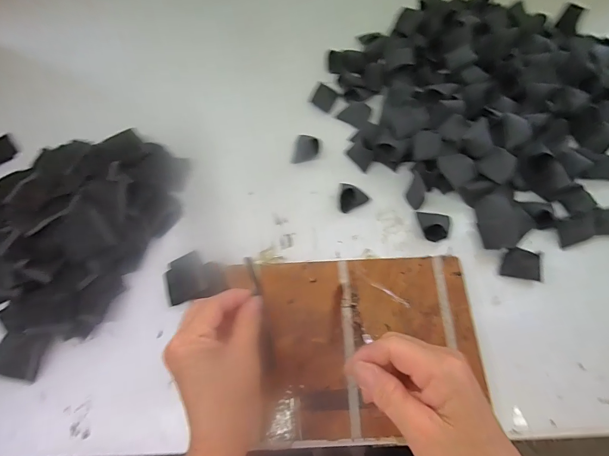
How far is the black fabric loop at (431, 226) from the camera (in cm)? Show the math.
Endpoints: (417, 221), (450, 221)
Actual size: about 4.0 cm
Size in the image = 450 - 417 = 33 px
Focal length: about 330 px
Distance from the camera = focal length * actual size / size in the image = 330 * 4.0 / 33 = 40.0 cm
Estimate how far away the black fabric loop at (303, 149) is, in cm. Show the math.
Endpoints: (303, 134), (302, 162)
Actual size: about 3.9 cm
Size in the image = sqrt((303 - 302)^2 + (162 - 134)^2) = 28 px
Distance from the camera = focal length * actual size / size in the image = 330 * 3.9 / 28 = 46.0 cm
